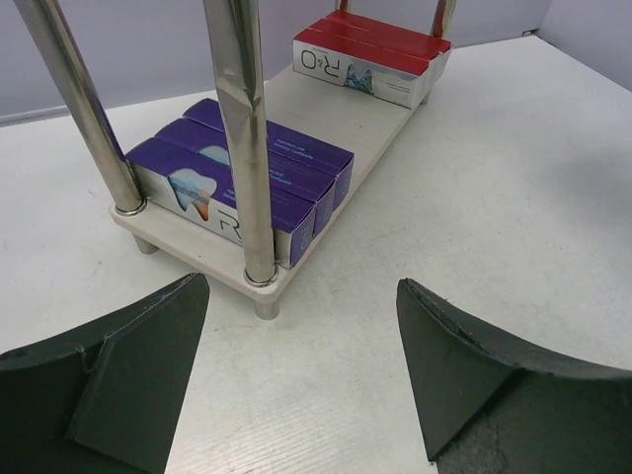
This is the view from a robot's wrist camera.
The metal leg at (243, 138) lies at a distance from the surface at (521, 245) of about 37.7 cm.
A string stretched from the surface at (146, 376) to the surface at (436, 193) would measure 47.1 cm.
The z-distance from the camera to the metal leg at (243, 138) is 22.1 cm.
The surface at (623, 93) has a depth from the camera of 69.3 cm.
The scene depth at the surface at (521, 245) is 45.8 cm.
The distance from the camera to the surface at (436, 193) is 50.9 cm.
